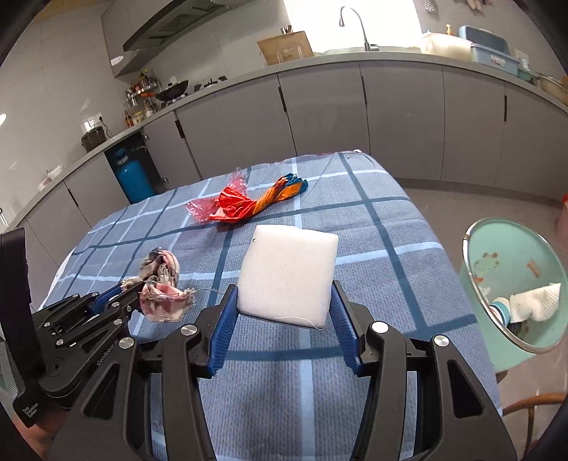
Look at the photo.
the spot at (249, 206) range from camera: 34.0 cm.
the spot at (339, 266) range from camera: 23.4 cm.
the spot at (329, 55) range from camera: 77.3 cm.
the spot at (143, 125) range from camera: 140.8 cm.
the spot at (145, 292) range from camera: 15.8 cm.
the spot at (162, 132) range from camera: 141.8 cm.
